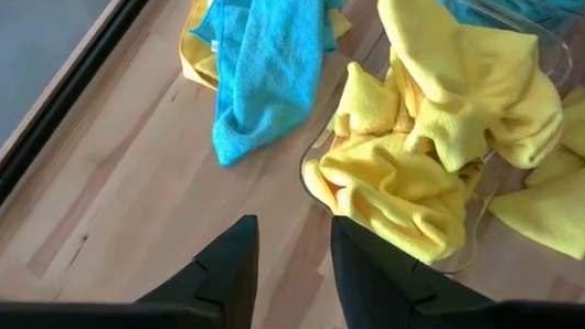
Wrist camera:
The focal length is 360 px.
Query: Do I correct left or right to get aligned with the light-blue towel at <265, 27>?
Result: Pretty sure it's left.
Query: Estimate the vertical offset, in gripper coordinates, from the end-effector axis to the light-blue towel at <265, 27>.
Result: Move 2.8in up.
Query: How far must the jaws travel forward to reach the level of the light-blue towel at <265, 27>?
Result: 13.5in ahead.
